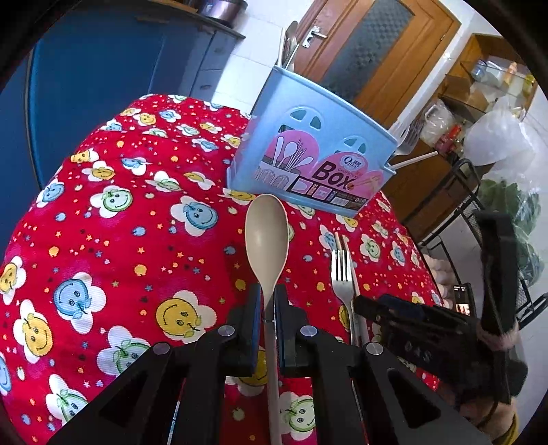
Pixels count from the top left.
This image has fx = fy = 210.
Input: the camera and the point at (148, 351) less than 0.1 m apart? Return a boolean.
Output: true
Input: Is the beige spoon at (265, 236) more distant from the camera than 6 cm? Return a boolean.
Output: true
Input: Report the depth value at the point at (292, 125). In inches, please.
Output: The point at (292, 125) sits about 7 in away.
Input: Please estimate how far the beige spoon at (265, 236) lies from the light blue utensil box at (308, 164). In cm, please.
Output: I'd say 11 cm.
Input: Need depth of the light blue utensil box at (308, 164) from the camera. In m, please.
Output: I'd say 0.20 m.
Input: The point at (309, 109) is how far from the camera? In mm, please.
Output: 158 mm.
